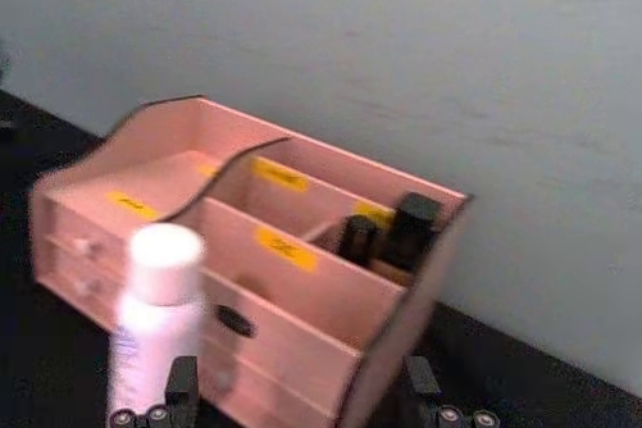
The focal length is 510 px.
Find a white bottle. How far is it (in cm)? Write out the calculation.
Location: (160, 305)
Opposite edges: (112, 338), (197, 354)
Size in the image = √((197 - 112)² + (354 - 338)²) = 86 px
Real size ≈ 4.3 cm
Depth = focal length × real size / size in the image = 510 × 4.3 / 86 = 25.5 cm
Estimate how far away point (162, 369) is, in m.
0.244
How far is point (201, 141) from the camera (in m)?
0.510
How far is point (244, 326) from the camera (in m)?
0.308
